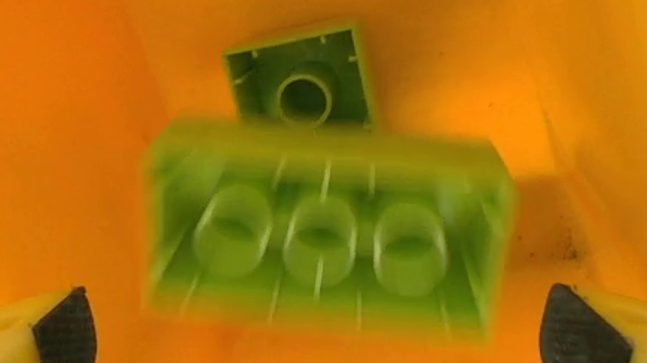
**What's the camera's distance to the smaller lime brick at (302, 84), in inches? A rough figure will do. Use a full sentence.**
The estimated depth of the smaller lime brick at (302, 84) from the camera is 6 inches.

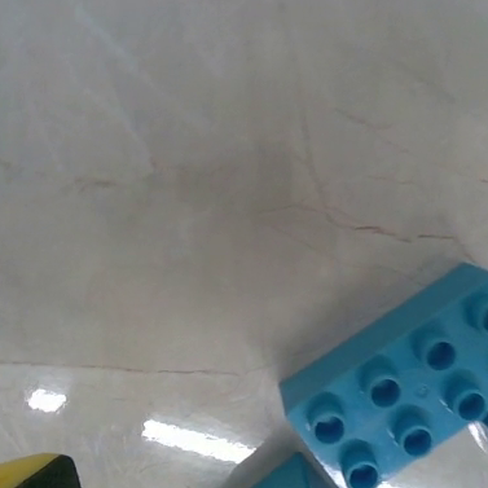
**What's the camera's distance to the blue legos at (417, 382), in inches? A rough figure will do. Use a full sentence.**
The estimated depth of the blue legos at (417, 382) from the camera is 5 inches.

